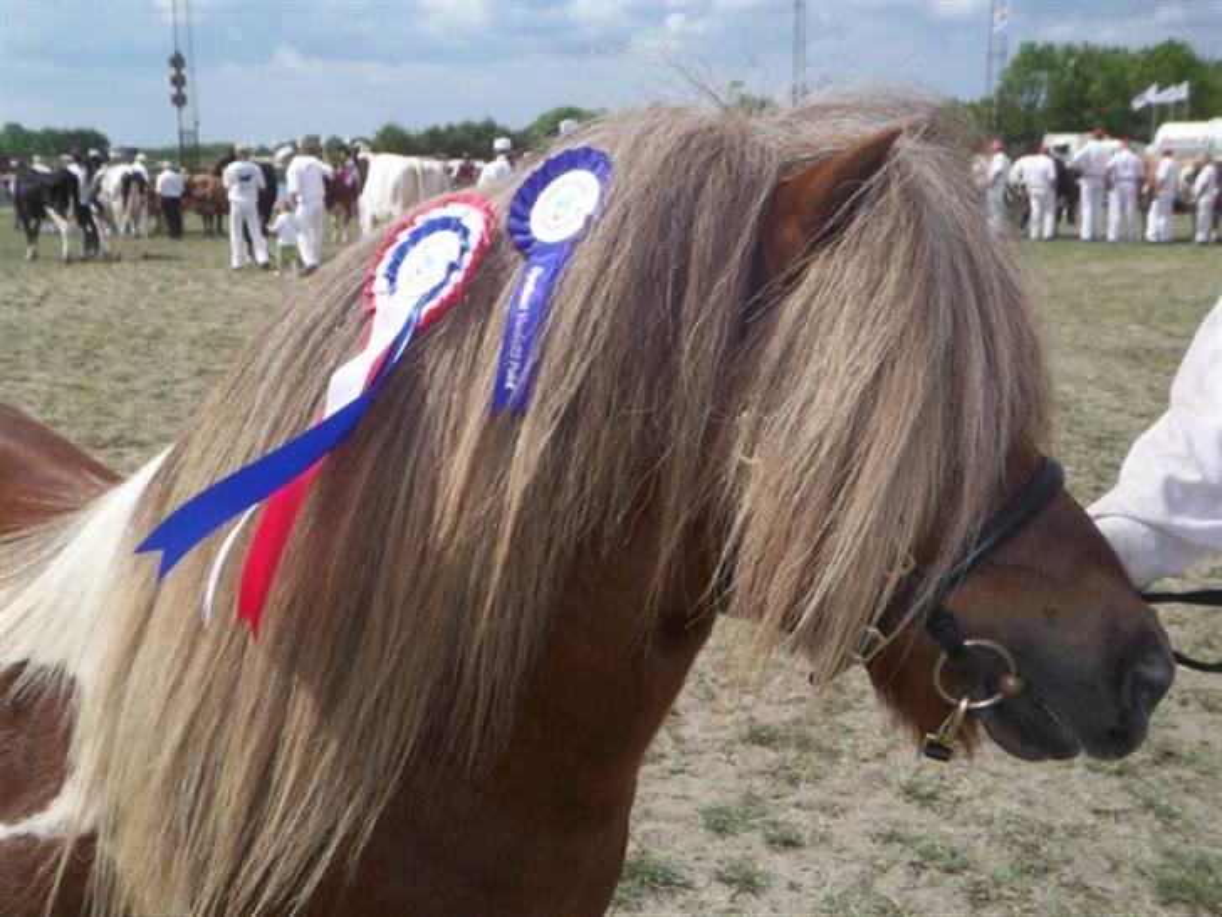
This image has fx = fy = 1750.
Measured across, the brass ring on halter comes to 0.2 ft.
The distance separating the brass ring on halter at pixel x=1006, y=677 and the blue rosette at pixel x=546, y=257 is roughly 1.4 ft.
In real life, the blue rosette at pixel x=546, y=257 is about 0.6 ft long.
